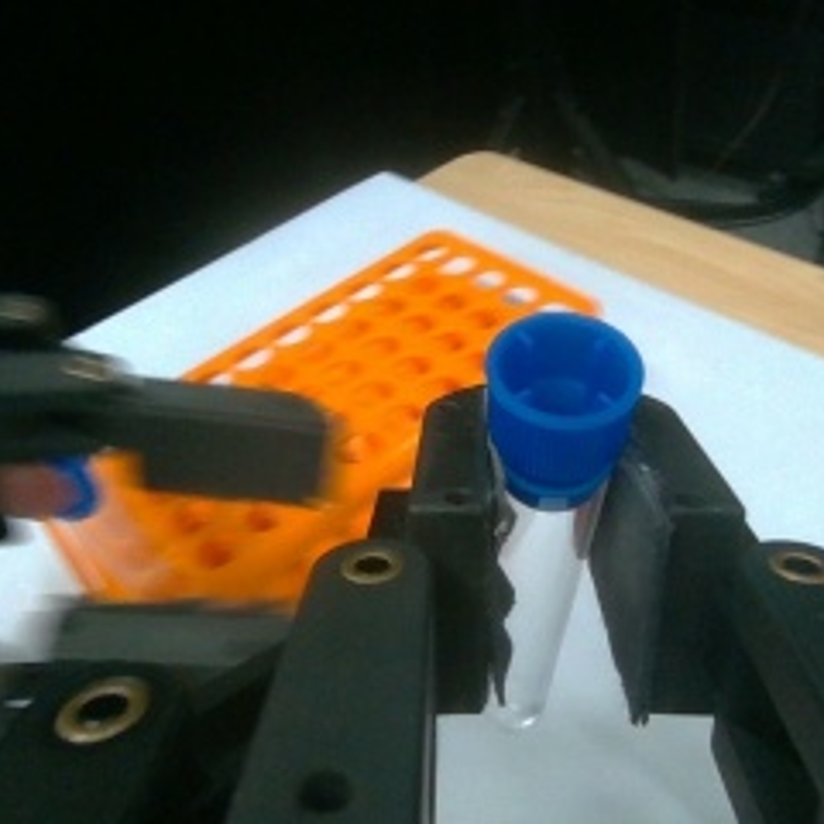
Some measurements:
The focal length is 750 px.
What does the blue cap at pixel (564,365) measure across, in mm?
Looks like 12mm.

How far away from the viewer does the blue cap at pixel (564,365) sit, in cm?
Roughly 7.0cm from the viewpoint.

